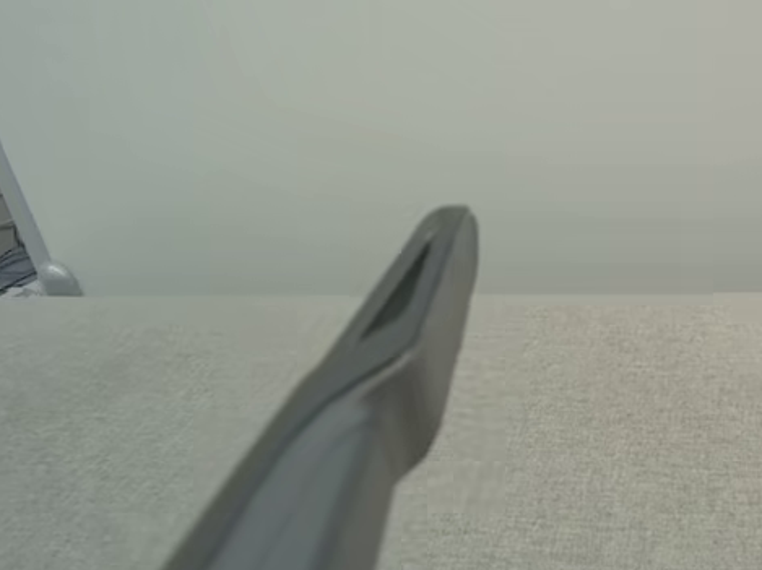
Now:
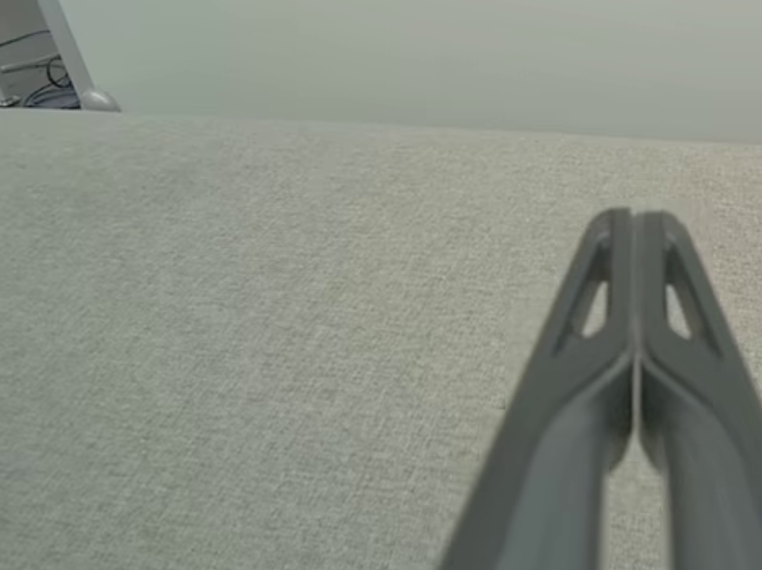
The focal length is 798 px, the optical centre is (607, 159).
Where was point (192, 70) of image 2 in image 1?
[147, 238]
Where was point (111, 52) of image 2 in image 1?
[68, 224]
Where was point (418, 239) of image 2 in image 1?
hidden
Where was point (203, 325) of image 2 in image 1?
[121, 534]
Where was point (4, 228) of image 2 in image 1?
out of view
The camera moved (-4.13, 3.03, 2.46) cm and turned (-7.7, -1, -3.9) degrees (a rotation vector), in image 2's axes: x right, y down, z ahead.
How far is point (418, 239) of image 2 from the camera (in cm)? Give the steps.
Same point in image 1: hidden, so can't triangulate
Depth ≈ 37.5 cm
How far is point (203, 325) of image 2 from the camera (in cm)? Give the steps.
Same point in image 1: (121, 534)
Lens distortion: too large to triangulate
Depth ≈ 32.7 cm
